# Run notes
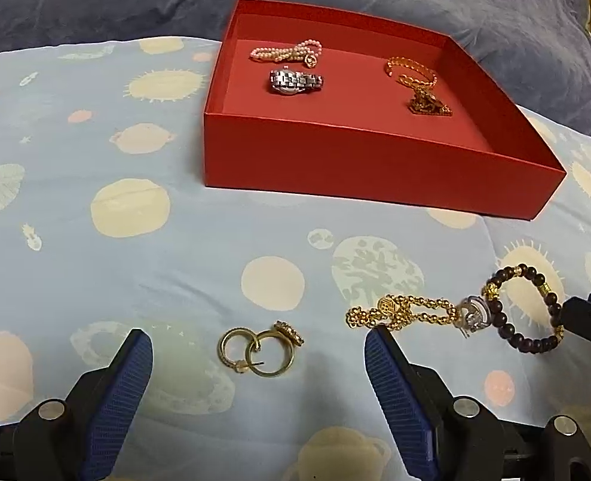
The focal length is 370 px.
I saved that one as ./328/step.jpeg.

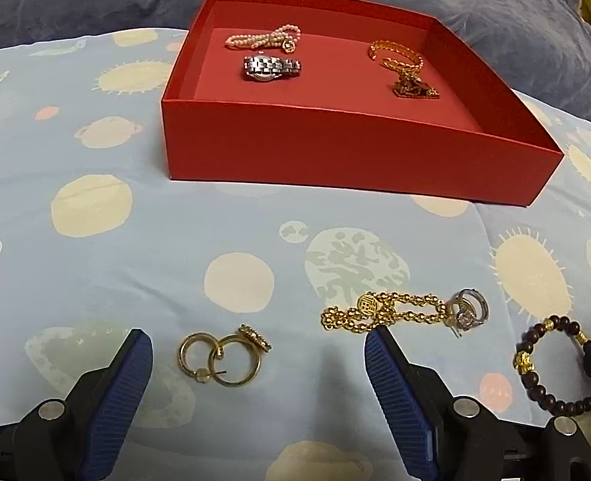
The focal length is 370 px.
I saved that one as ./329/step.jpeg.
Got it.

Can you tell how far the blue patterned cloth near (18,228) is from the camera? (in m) 0.151
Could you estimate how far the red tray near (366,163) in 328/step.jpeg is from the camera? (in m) 0.199
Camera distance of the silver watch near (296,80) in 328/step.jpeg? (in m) 0.286
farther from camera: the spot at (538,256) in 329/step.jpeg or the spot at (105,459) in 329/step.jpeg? spot at (538,256) in 329/step.jpeg
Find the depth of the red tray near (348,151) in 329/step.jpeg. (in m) 0.183
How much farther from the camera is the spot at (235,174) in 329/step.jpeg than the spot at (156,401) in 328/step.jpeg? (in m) 0.061
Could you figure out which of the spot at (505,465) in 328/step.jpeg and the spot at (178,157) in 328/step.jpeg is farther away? spot at (178,157) in 328/step.jpeg
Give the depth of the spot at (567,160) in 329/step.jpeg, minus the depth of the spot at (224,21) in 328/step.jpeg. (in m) -0.378
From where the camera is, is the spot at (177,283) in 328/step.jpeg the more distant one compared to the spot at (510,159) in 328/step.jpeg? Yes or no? no
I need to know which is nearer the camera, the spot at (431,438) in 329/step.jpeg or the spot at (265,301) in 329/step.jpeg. spot at (431,438) in 329/step.jpeg
